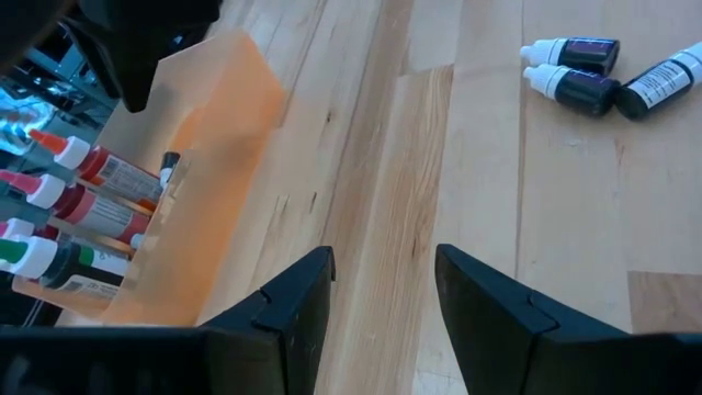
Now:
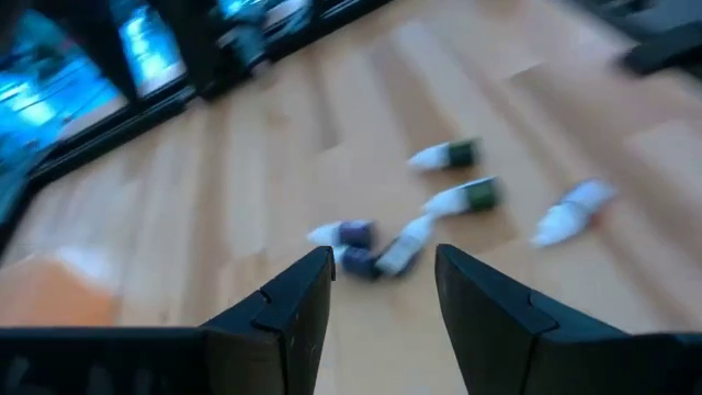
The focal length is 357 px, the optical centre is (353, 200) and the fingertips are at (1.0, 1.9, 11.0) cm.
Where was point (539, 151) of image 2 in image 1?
out of view
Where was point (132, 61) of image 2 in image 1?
out of view
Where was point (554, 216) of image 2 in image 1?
out of view
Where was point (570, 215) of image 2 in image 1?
out of view
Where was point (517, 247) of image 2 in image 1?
out of view
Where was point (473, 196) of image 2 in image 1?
out of view
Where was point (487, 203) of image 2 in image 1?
out of view
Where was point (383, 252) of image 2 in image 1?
[629, 80]
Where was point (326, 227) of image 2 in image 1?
[550, 41]
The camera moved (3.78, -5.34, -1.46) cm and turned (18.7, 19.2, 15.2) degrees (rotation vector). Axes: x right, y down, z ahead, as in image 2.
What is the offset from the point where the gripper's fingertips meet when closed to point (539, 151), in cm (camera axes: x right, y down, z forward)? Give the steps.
Same point in image 1: out of view, so can't triangulate
Estimated depth ~ 24.3 cm
Right of the camera ~ 12.8 cm
Down from the camera ~ -3.4 cm
From the fingertips = (right, down, depth) - fingertips = (12.8, -3.4, 24.3) - (1.0, 1.9, 11.0) = (11.8, -5.3, 13.3) cm
Between the fingers? no
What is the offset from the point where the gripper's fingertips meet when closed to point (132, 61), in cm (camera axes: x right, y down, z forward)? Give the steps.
Same point in image 1: out of view, so can't triangulate
Estimated depth ~ 22.2 cm
Right of the camera ~ -14.0 cm
Down from the camera ~ -8.8 cm
From the fingertips = (right, down, depth) - fingertips = (-14.0, -8.8, 22.2) - (1.0, 1.9, 11.0) = (-15.0, -10.7, 11.2) cm
Between the fingers? no
